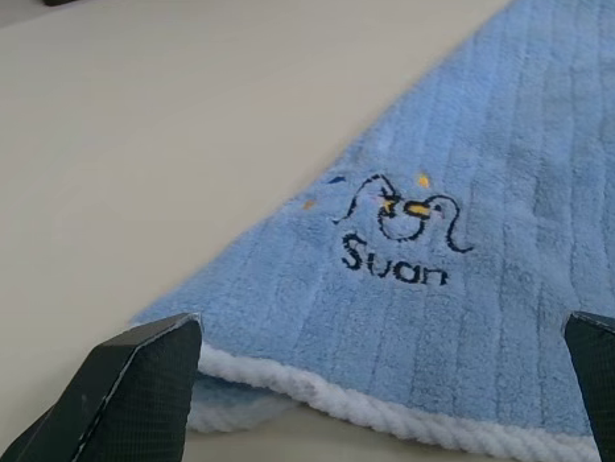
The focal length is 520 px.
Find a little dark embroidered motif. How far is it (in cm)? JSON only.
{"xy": [409, 273], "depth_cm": 17.5}
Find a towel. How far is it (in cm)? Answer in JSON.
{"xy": [533, 185], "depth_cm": 19.8}
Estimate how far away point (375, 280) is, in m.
0.173
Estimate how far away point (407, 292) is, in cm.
17.0
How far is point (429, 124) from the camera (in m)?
0.235
